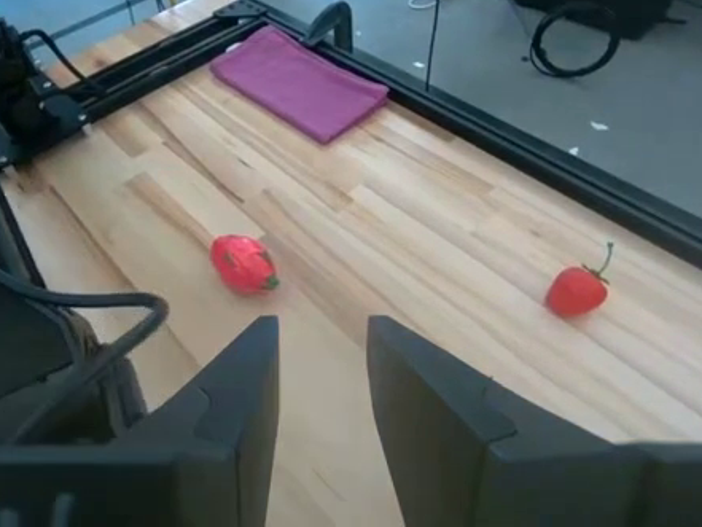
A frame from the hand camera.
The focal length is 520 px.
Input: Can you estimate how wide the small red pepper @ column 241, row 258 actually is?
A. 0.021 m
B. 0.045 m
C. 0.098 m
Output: B
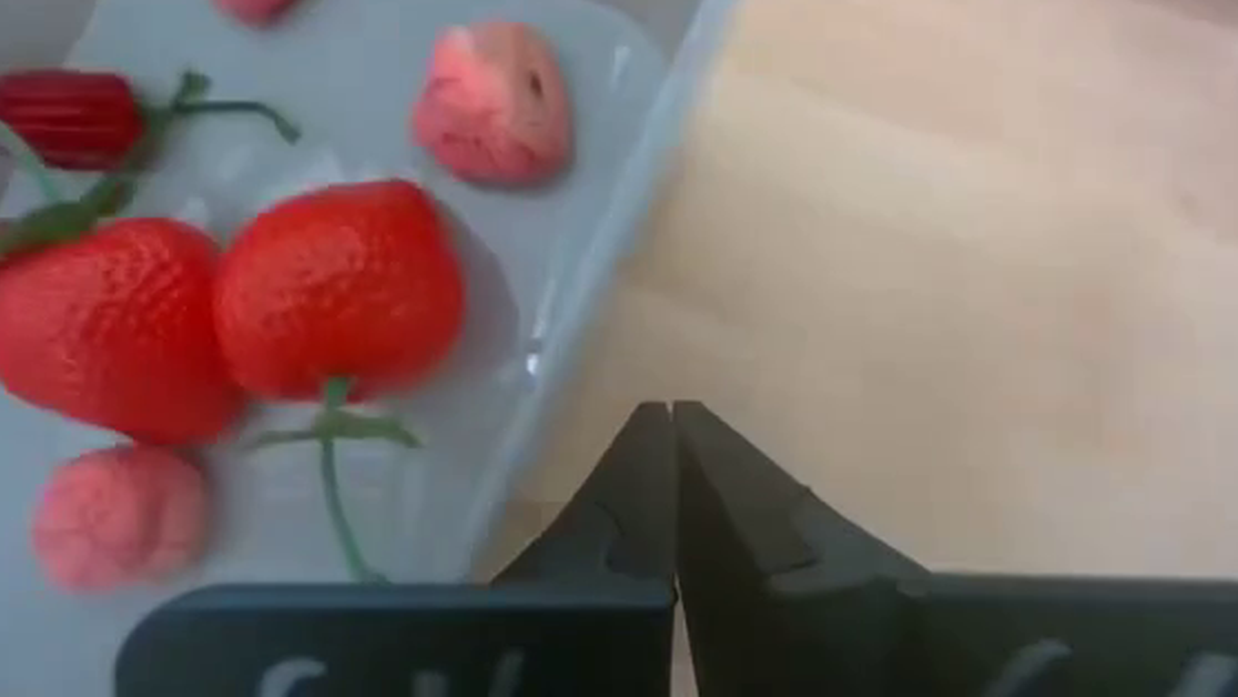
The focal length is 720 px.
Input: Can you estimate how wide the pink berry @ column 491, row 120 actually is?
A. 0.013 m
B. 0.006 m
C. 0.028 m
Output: C
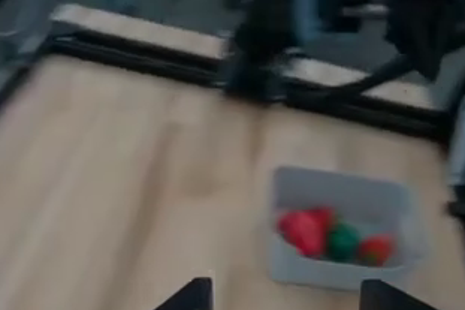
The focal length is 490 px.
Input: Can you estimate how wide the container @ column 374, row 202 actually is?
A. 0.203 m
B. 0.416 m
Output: A
